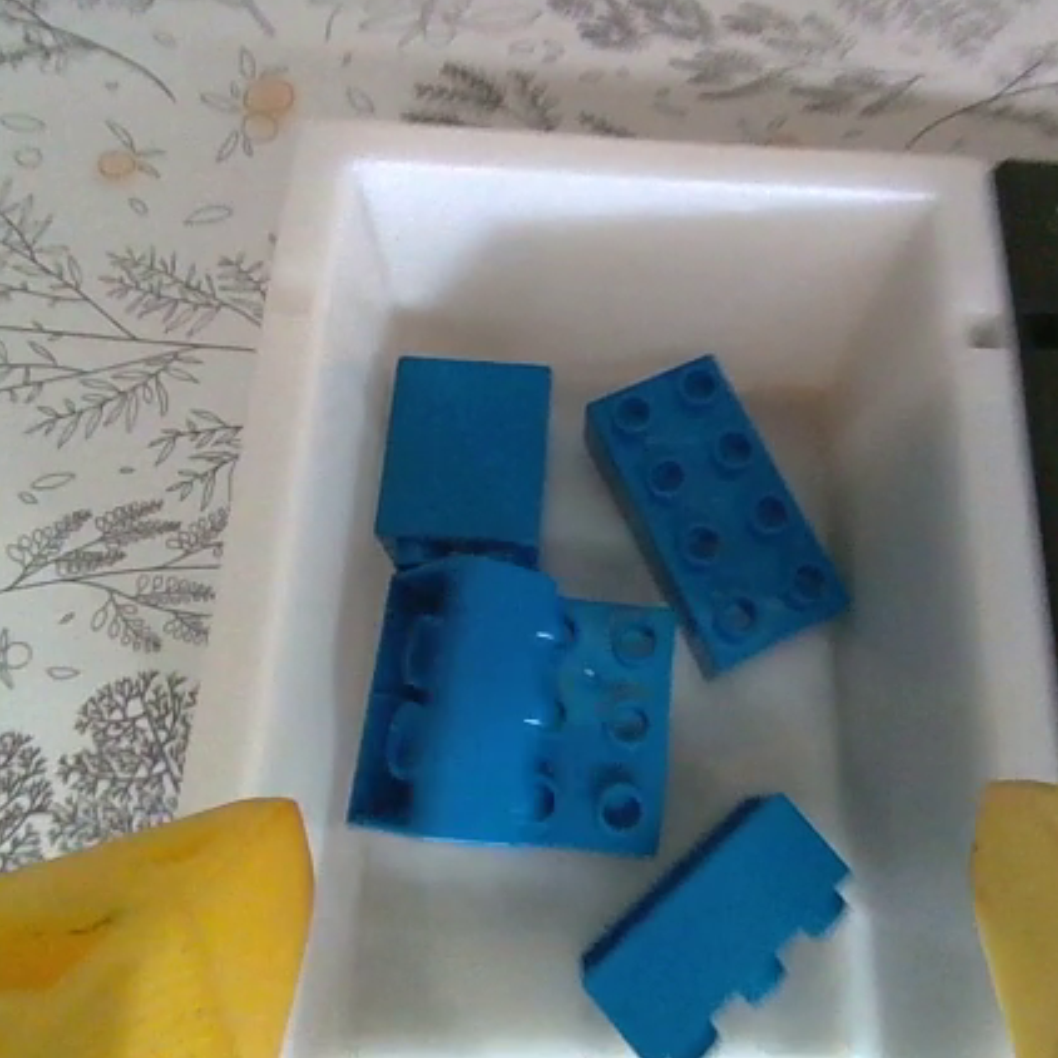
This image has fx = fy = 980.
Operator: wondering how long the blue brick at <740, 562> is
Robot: 2.4 in.
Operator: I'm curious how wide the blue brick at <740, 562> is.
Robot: 1.3 in.
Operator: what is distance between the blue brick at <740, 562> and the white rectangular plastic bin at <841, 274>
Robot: 2.4 in.
